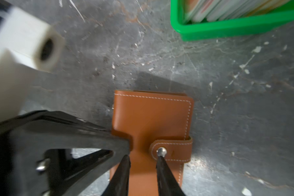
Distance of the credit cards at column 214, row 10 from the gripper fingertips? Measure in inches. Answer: About 5in
